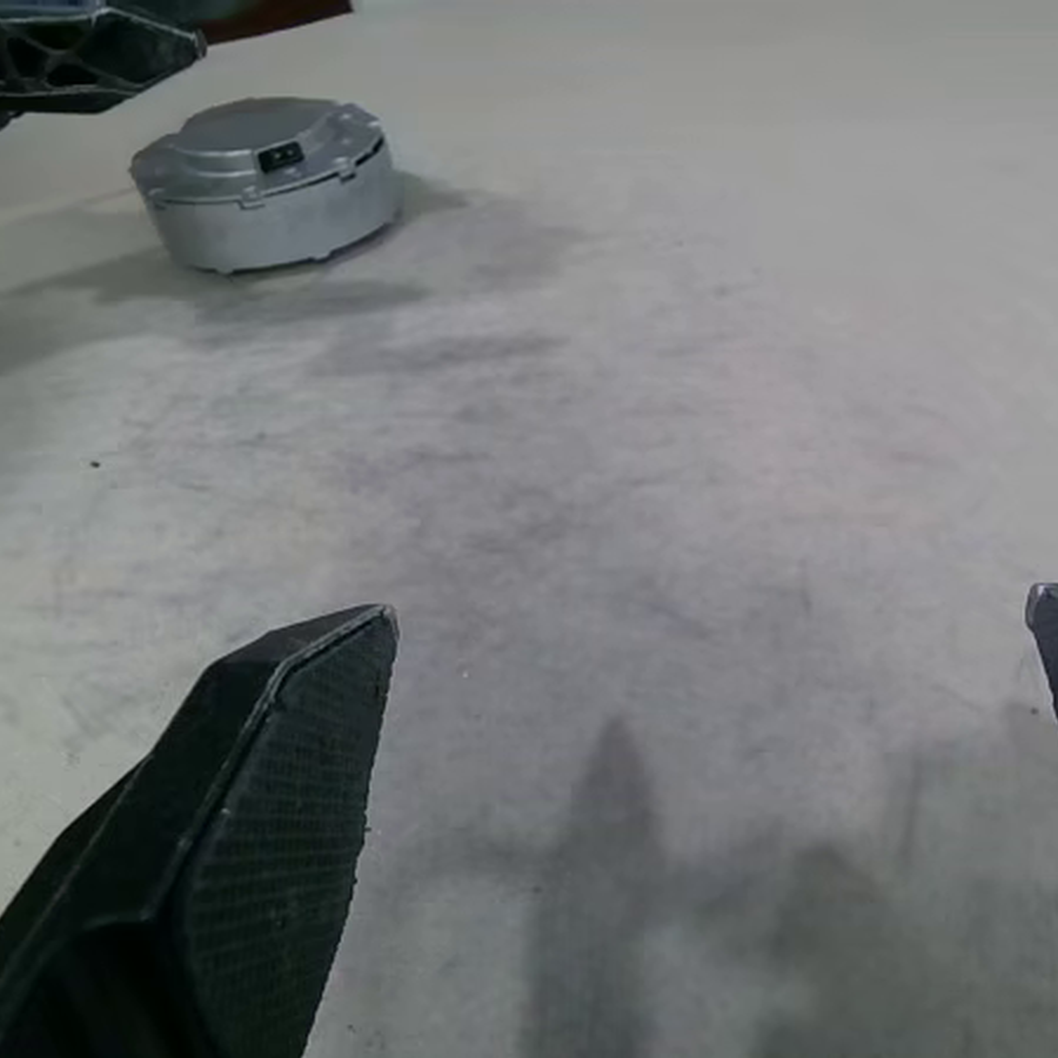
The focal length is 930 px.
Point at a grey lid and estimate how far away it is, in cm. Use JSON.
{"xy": [203, 163], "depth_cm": 29.4}
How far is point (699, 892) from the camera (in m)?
0.14
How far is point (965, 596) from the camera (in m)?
0.18
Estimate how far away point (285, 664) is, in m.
0.08
